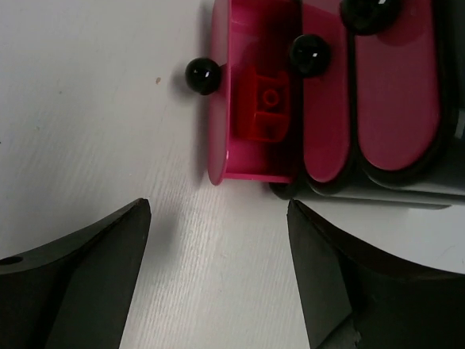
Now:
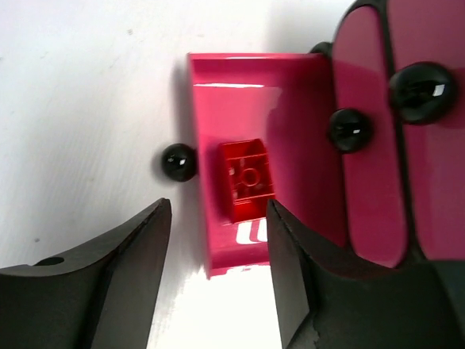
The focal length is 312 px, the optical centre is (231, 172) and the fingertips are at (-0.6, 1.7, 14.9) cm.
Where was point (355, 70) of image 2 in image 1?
[320, 12]
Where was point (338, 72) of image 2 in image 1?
[305, 14]
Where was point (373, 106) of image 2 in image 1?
[331, 35]
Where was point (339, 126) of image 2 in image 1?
[300, 49]
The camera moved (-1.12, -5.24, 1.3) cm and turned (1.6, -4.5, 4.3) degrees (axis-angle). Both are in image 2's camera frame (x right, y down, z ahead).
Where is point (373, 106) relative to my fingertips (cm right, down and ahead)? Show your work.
In image 1: (331, 35)
Lens distortion: small
Corrected for the turn = (331, 35) rotated by (-1.6, 4.5, -4.3) degrees = (347, 34)
Disparity in y = 34 - 106 = -72 px
Pixels from centre = 34 - 172 = -138 px
Depth = (focal length * move down - pixels from centre * move ahead) / disparity = (312 * (-5.24) - (-138) * 1.3) / (-72) = (-1634.88 - (-179.4)) / (-72) = -1455.48 / (-72) = 20.2 cm
Right of the camera = (x - centre x) * depth / focal length = (373 - 231) * 20.2 / 312 = 9.2 cm
Down from the camera = (y - centre y) * depth / focal length = (106 - 172) * 20.2 / 312 = -4.3 cm
From the fingertips = (right, down, depth) - fingertips = (9.2, -4.3, 20.2) - (-0.6, 1.7, 14.9) = (9.8, -6.0, 5.3) cm
Between the fingers? no
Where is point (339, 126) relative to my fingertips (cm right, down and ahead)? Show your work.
In image 1: (300, 49)
Lens distortion: small
Corrected for the turn = (300, 49) rotated by (-1.6, 4.5, -4.3) degrees = (316, 51)
Disparity in y = 51 - 126 = -75 px
Pixels from centre = 51 - 172 = -121 px
Depth = (focal length * move down - pixels from centre * move ahead) / disparity = (312 * (-5.24) - (-121) * 1.3) / (-75) = (-1634.88 - (-157.3)) / (-75) = -1477.58 / (-75) = 19.7 cm
Right of the camera = (x - centre x) * depth / focal length = (339 - 231) * 19.7 / 312 = 6.8 cm
Down from the camera = (y - centre y) * depth / focal length = (126 - 172) * 19.7 / 312 = -2.9 cm
From the fingertips = (right, down, depth) - fingertips = (6.8, -2.9, 19.7) - (-0.6, 1.7, 14.9) = (7.4, -4.6, 4.8) cm
Between the fingers? no
